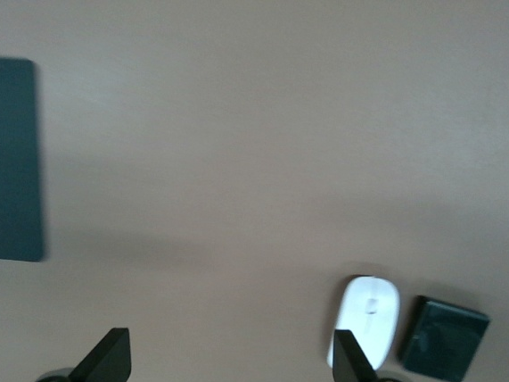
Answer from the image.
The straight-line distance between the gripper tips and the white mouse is 231 mm.
